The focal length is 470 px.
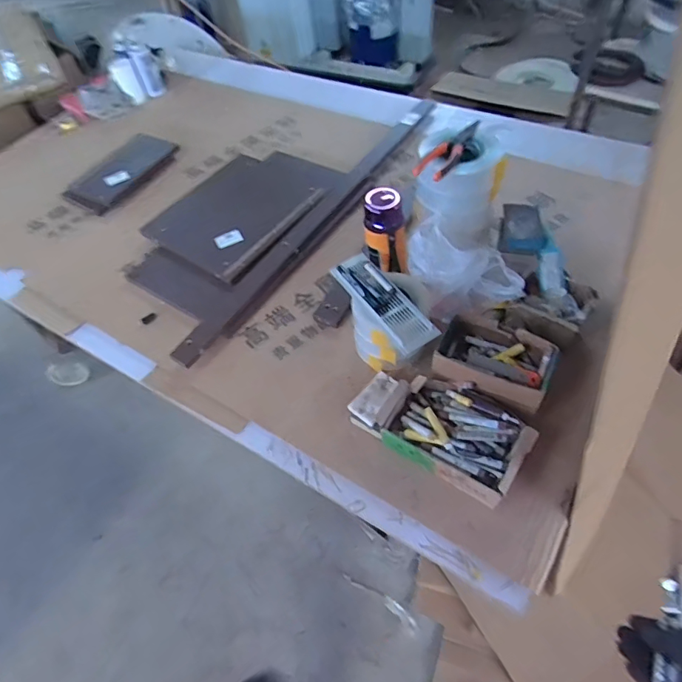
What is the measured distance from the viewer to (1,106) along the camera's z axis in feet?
5.979

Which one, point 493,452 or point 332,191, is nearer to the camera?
point 493,452

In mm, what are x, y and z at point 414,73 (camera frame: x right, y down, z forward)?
(391, -1420, 2480)

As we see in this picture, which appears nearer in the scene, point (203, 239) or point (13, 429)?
point (203, 239)

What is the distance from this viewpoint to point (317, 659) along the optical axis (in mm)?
1174

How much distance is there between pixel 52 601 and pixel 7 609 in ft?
0.412

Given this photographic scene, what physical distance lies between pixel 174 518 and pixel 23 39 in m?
2.066

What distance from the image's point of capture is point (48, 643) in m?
1.240

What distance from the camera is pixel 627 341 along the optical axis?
3.060 ft

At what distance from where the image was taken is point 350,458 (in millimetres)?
829

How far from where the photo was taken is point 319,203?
118.4 cm

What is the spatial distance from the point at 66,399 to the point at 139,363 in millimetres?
955

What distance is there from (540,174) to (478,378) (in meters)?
0.689

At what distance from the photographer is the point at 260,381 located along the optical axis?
0.936 metres

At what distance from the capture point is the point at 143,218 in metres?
1.234

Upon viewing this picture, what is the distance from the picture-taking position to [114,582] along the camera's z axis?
4.316 ft

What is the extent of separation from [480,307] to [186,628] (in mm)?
1109

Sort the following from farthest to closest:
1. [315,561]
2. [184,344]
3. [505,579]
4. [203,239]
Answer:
[315,561]
[203,239]
[184,344]
[505,579]

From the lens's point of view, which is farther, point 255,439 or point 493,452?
point 255,439

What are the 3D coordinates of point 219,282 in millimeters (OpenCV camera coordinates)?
(-281, -136, 1077)

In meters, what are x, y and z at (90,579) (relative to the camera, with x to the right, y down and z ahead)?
(-0.715, 0.681, 1.333)

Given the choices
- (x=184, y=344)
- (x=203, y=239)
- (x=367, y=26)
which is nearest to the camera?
(x=184, y=344)

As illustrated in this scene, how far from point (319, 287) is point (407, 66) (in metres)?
1.979
